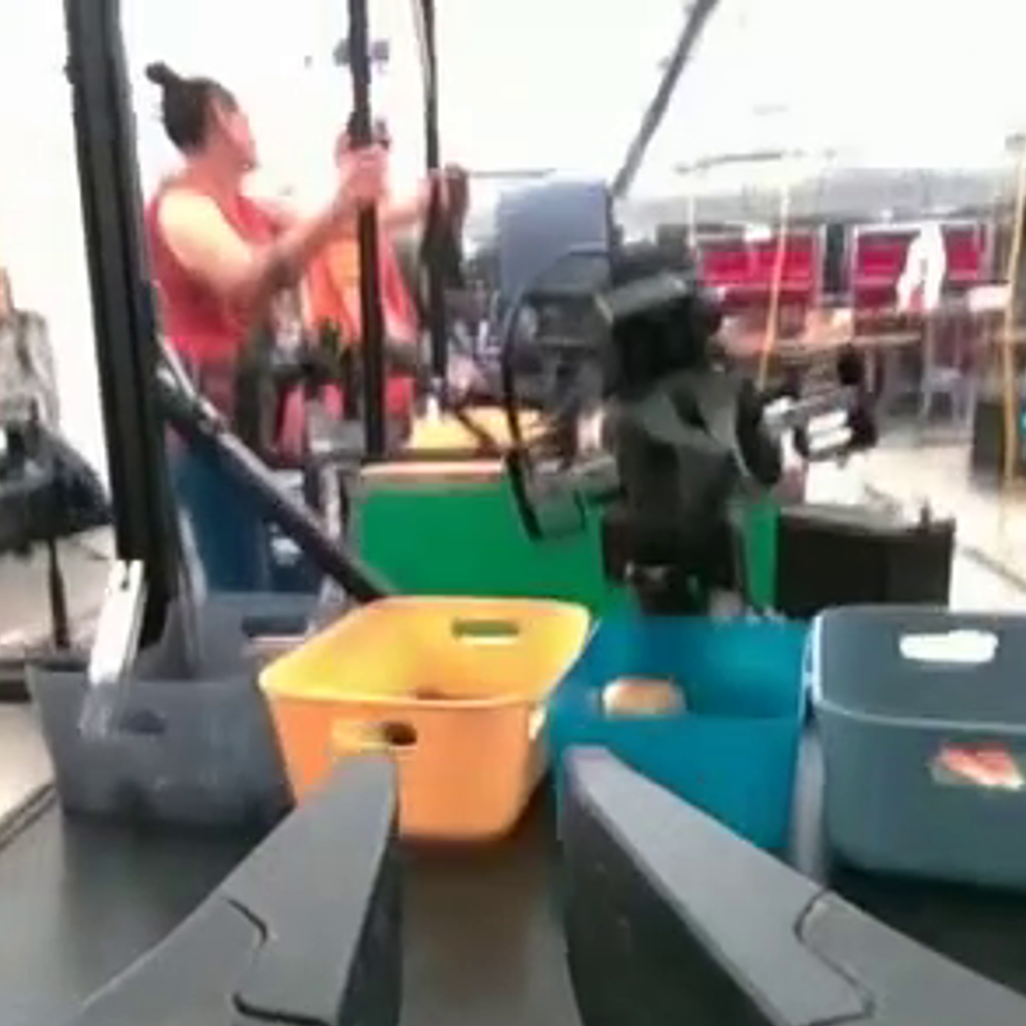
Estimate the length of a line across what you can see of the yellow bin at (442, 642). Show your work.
Actual span: about 13.5 cm
Edge pixels: (270, 713), (539, 721)
Apparent span = sqrt((539 - 270)^2 + (721 - 713)^2) = 269 px
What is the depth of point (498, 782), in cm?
56.1
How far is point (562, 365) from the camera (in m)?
0.624
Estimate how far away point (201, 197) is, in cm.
250.1
